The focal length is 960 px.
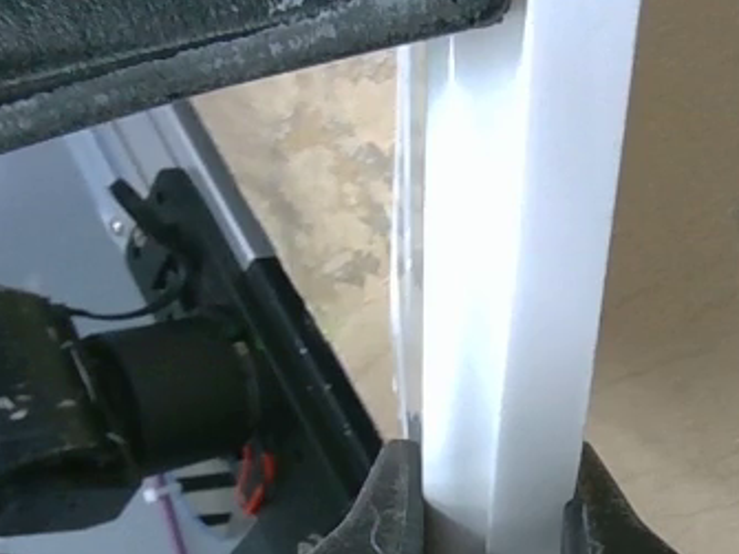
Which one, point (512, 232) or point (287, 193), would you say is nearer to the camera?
point (512, 232)

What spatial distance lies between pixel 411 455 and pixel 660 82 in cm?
16.7

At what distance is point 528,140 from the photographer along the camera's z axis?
0.092m

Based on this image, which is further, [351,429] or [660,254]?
[351,429]

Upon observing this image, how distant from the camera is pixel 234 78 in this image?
88 millimetres

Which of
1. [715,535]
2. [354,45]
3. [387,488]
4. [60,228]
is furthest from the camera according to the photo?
[60,228]

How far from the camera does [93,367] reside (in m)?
0.383

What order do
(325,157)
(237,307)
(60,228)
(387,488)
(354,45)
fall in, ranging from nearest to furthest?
1. (354,45)
2. (387,488)
3. (325,157)
4. (237,307)
5. (60,228)

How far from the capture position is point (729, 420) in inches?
9.98

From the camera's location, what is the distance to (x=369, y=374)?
1.252ft

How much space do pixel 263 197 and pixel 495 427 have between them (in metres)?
0.323

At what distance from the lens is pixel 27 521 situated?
34.9cm

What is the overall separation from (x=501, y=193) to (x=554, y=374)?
20 millimetres

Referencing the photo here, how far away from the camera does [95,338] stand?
1.297ft

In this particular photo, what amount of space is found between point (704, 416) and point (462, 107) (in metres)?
0.187

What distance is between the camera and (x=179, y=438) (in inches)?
15.35

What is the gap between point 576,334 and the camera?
10.0 centimetres

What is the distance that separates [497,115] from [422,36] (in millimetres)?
13

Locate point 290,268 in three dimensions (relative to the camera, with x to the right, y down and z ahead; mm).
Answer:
(-32, -3, 411)

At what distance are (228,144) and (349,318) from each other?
0.339 feet

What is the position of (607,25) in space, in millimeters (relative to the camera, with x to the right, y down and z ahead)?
(22, -23, 87)

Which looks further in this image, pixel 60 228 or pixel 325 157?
pixel 60 228

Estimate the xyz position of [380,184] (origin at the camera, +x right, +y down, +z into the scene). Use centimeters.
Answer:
(0.5, -3.3, 35.8)
